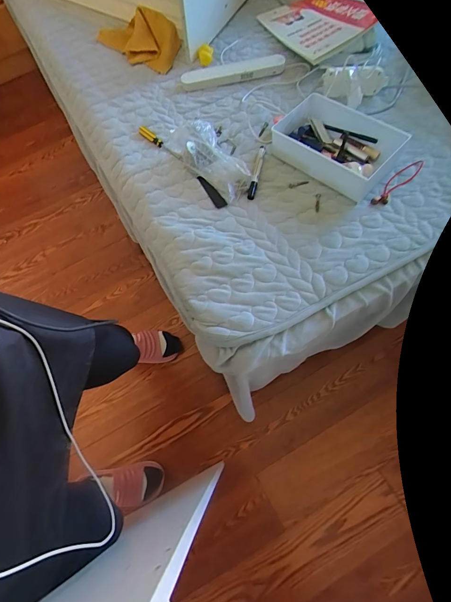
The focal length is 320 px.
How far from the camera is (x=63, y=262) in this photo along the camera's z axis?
3.657ft

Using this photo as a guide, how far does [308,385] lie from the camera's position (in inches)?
37.46

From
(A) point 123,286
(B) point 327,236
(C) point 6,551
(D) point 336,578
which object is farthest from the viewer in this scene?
(A) point 123,286

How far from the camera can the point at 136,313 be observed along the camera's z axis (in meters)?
1.042

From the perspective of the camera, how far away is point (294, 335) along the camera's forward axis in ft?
1.749

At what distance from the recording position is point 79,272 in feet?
3.620

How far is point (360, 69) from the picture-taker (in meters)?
0.714

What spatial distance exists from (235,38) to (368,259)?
0.744m

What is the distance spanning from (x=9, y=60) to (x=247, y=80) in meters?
1.100

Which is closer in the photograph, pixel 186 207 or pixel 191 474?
pixel 186 207

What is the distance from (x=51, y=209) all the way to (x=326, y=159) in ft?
3.456

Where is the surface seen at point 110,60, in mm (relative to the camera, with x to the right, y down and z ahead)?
(-305, -639, 842)

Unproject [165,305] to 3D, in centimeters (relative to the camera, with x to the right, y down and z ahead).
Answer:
(-19.9, 1.4, 104.5)

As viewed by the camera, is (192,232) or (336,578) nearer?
(192,232)

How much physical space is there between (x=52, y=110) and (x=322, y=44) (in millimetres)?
1076

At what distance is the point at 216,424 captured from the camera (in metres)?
0.914

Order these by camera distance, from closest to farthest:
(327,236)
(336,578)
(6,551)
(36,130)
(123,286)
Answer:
(6,551) < (327,236) < (336,578) < (123,286) < (36,130)

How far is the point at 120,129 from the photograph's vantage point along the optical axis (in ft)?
2.416

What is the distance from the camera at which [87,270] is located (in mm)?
1105

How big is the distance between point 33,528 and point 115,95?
0.872 m

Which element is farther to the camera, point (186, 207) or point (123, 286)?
point (123, 286)

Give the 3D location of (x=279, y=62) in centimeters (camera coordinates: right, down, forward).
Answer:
(13.3, -59.0, 79.7)

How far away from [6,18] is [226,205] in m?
1.290
